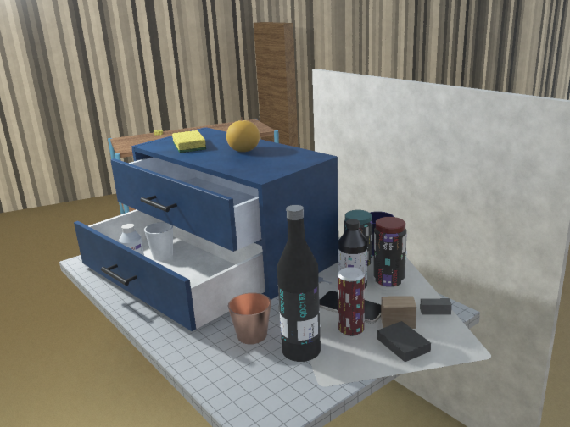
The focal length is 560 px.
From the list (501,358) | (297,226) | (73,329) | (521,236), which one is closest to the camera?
(297,226)

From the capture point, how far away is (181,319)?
3.823ft

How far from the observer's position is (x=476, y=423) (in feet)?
5.75

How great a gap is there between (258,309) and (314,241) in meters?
0.25

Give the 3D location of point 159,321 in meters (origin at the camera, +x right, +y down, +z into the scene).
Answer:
(-0.272, 0.235, 1.216)

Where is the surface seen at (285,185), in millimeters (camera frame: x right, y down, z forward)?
(1, -62, 1217)

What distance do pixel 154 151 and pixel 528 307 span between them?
1073mm

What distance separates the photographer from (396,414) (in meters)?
1.85

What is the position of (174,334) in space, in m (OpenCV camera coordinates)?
(-0.232, 0.253, 1.168)

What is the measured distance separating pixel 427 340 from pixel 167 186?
66.1cm

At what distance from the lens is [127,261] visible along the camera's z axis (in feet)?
4.14

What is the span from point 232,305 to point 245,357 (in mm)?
111

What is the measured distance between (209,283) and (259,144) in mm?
455

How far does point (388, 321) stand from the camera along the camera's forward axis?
1.14 m

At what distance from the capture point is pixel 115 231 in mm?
1501

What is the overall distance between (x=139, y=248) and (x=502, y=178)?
37.23 inches

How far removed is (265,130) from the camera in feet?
8.14

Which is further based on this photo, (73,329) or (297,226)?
(73,329)

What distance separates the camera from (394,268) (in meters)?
1.28

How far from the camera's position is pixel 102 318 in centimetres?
249.8

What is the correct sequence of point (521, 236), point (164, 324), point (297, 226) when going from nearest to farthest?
point (297, 226)
point (164, 324)
point (521, 236)

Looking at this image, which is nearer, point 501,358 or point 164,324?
point 164,324

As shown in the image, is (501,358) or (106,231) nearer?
(106,231)
